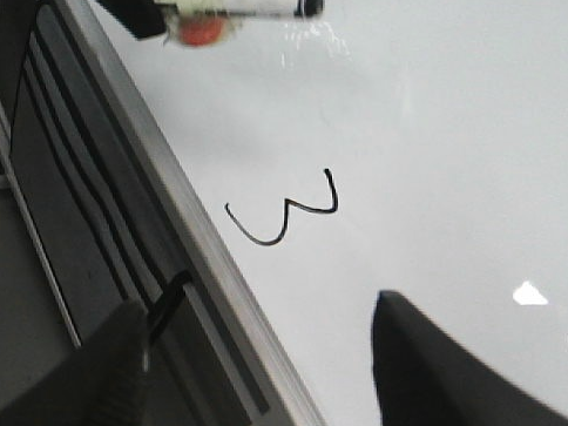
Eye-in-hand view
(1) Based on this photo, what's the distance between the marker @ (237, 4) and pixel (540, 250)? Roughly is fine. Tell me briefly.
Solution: From the marker @ (237, 4) to pixel (540, 250) it is 21 centimetres.
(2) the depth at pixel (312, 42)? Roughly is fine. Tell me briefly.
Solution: The camera is separated from pixel (312, 42) by 41 centimetres.
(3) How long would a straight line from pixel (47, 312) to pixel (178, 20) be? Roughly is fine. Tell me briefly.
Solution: Pixel (47, 312) and pixel (178, 20) are 103 centimetres apart.
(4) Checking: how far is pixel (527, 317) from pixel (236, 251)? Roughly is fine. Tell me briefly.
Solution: Pixel (527, 317) and pixel (236, 251) sit about 19 centimetres from each other.
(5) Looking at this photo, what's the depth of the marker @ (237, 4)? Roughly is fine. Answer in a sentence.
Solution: By my estimate, the marker @ (237, 4) is 28 centimetres from the camera.
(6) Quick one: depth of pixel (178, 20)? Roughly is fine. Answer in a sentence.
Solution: From the viewpoint of this photo, pixel (178, 20) is 30 centimetres away.
